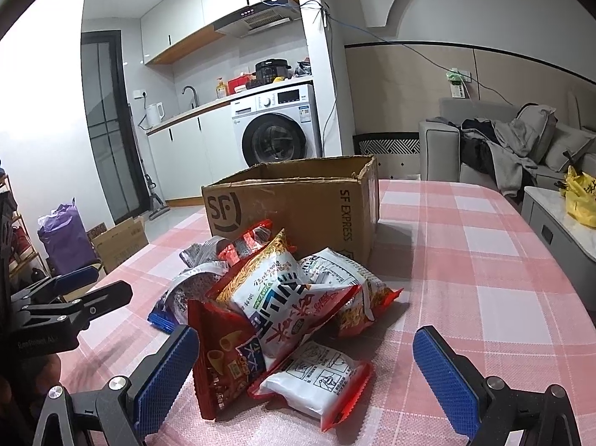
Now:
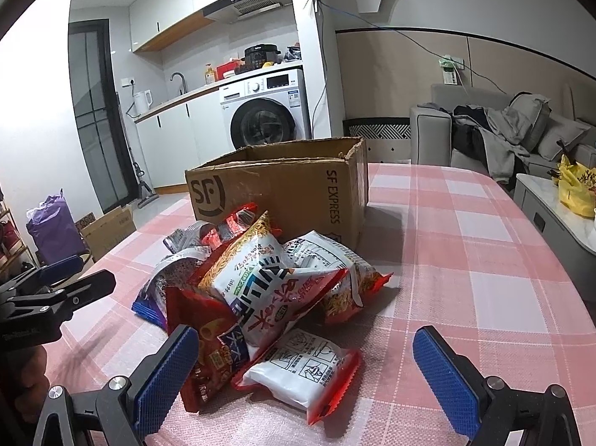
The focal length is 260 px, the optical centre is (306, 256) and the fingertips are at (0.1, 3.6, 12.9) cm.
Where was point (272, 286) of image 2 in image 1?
[290, 301]
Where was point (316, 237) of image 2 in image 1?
[329, 254]
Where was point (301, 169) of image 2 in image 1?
[315, 188]
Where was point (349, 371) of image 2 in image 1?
[361, 381]
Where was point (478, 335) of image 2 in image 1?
[484, 347]
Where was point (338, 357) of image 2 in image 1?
[350, 368]
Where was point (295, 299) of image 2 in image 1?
[311, 313]
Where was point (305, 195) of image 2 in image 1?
[319, 213]
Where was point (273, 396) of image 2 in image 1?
[288, 404]
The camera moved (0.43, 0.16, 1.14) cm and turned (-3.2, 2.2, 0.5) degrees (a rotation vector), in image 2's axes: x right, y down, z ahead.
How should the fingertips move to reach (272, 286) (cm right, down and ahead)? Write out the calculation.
Match in image 1: (290, 301)
Lens distortion: small
Without the rotation = (290, 301) rotated by (3.2, -2.2, -0.5) degrees = (280, 286)
Disparity in x = 280 − 272 = 8 px, too small to triangulate
Estimated depth ≈ 16.6 cm
Right of the camera = (x − centre x) × depth / focal length = (272 − 306) × 16.6 / 260 = -2.2 cm
Down from the camera = (y − centre y) × depth / focal length = (286 − 256) × 16.6 / 260 = 1.9 cm
Offset = (right, down, depth) − fingertips = (-2.2, 1.9, 16.6) − (0.1, 3.6, 12.9) = (-2.3, -1.7, 3.7) cm
Between the fingers? no
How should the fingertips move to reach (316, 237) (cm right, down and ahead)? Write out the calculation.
Match in image 1: (329, 254)
Lens distortion: small
Without the rotation = (329, 254) rotated by (3.2, -2.2, -0.5) degrees = (319, 239)
Disparity in x = 319 − 316 = 3 px, too small to triangulate
Estimated depth ≈ 24.0 cm
Right of the camera = (x − centre x) × depth / focal length = (316 − 306) × 24.0 / 260 = 0.9 cm
Down from the camera = (y − centre y) × depth / focal length = (237 − 256) × 24.0 / 260 = -1.8 cm
Offset = (right, down, depth) − fingertips = (0.9, -1.8, 24.0) − (0.1, 3.6, 12.9) = (0.8, -5.4, 11.1) cm
Between the fingers? no
